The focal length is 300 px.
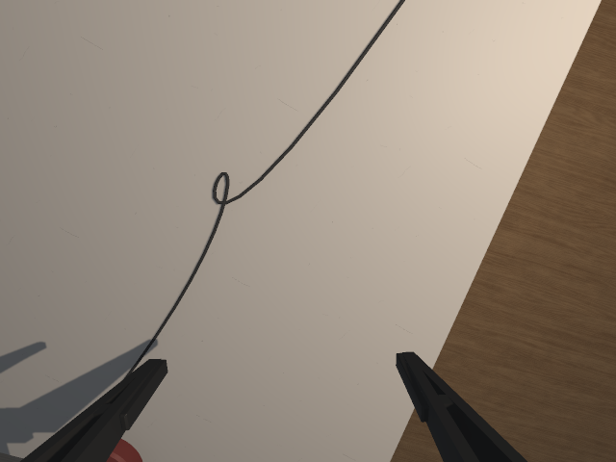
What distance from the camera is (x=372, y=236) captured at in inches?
11.77

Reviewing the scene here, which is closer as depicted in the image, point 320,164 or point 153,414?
point 320,164

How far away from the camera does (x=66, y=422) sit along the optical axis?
359 millimetres

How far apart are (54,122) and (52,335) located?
0.228 metres

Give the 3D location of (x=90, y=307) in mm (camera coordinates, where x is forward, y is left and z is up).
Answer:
(324, 235, -83)

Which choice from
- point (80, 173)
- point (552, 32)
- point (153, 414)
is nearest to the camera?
point (552, 32)

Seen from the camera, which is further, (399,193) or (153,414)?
(153,414)

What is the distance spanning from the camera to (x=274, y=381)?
340 millimetres

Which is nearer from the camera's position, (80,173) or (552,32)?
(552,32)

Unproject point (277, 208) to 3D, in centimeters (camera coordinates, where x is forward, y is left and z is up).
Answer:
(29.5, 3.0, 2.2)

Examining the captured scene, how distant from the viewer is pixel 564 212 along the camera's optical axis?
3.884 feet

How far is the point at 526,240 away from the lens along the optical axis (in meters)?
1.213

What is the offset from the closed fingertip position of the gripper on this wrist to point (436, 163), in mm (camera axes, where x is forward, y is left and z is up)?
(179, -130, 109)

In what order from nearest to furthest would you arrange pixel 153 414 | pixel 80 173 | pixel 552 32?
1. pixel 552 32
2. pixel 80 173
3. pixel 153 414

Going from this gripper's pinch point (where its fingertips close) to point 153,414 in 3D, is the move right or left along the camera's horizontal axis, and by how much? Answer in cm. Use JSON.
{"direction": "left", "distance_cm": 17.3}

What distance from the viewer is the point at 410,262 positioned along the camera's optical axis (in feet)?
0.998

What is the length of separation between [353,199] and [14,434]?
49.4 centimetres

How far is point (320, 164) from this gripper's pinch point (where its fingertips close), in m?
0.212

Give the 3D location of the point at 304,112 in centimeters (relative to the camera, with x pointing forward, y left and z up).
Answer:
(27.4, 0.3, 10.9)

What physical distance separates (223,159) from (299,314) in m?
0.176

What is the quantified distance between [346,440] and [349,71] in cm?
39.9

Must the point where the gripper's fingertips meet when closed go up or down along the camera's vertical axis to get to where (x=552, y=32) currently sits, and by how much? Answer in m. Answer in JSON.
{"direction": "up", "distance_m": 0.214}

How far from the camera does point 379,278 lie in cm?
30.9

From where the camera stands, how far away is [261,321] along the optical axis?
323 millimetres

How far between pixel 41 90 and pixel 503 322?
1584 mm

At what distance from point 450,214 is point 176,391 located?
35.7 cm

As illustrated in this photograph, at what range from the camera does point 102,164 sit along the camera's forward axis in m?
0.289
